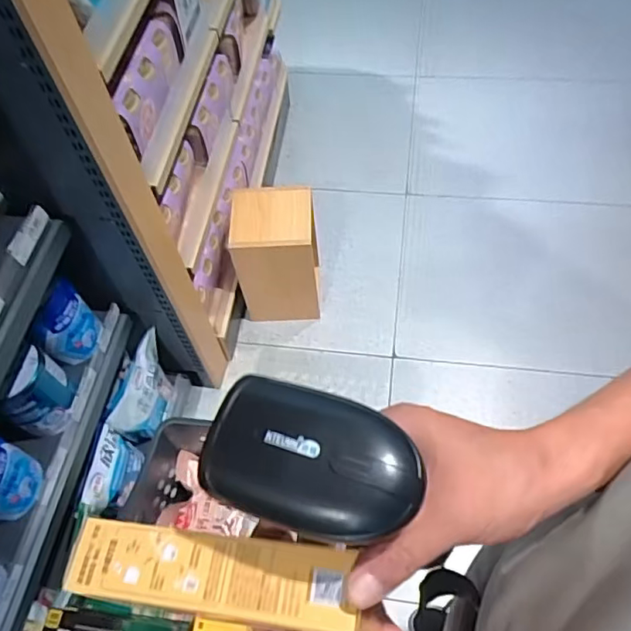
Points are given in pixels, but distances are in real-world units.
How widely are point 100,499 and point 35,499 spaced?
0.506ft

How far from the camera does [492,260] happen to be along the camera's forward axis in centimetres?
168.5

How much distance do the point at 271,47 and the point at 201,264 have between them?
2.421 feet

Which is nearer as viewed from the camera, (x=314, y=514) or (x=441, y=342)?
(x=314, y=514)

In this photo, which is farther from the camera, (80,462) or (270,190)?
(270,190)

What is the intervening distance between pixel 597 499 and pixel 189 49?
103.0 centimetres

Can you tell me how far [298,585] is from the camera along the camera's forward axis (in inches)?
10.81

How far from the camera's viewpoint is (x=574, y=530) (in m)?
0.31

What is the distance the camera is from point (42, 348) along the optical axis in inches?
38.16

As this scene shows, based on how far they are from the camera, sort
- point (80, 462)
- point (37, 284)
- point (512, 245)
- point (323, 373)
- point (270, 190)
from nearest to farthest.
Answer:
1. point (37, 284)
2. point (80, 462)
3. point (270, 190)
4. point (323, 373)
5. point (512, 245)

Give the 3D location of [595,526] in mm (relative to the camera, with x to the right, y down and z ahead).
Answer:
(146, 110, 296)

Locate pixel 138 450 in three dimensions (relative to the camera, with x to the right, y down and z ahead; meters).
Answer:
(-0.383, 0.293, 1.236)

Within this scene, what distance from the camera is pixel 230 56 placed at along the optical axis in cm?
134.1

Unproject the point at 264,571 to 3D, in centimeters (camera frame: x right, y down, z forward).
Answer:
(-2.5, 12.6, 28.1)

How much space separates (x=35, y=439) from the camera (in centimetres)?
100.0

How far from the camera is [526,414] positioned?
56.91 inches

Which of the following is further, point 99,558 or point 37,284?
point 37,284

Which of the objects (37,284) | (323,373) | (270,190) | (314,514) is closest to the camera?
(314,514)

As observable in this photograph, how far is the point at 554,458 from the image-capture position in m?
0.29

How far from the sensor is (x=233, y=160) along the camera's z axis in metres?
1.51

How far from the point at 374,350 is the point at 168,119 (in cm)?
81.8

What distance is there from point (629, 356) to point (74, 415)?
140.3 cm

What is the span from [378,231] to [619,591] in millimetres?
1543
